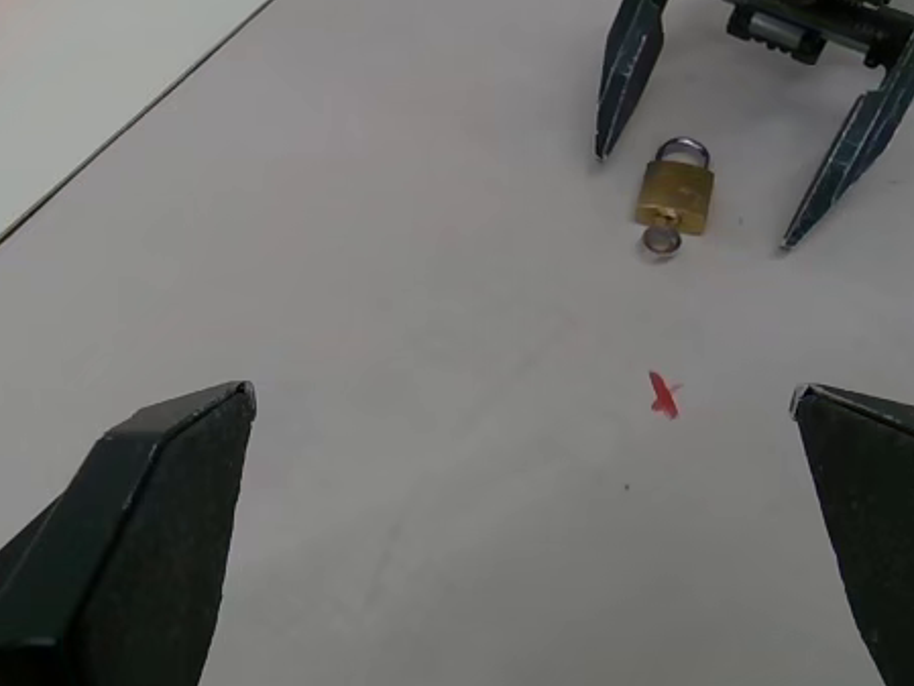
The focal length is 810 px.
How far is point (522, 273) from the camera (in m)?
0.254
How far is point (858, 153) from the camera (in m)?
0.244
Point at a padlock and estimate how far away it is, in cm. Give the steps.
Pixel: (676, 194)
Edge pixels: (640, 189), (708, 203)
Apparent size = sqrt((708 - 640)^2 + (203 - 189)^2) = 69 px
True size ≈ 2.2 cm
Distance from the camera = focal length * true size / apparent size = 810 * 2.2 / 69 = 25.8 cm
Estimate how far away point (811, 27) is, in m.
0.261
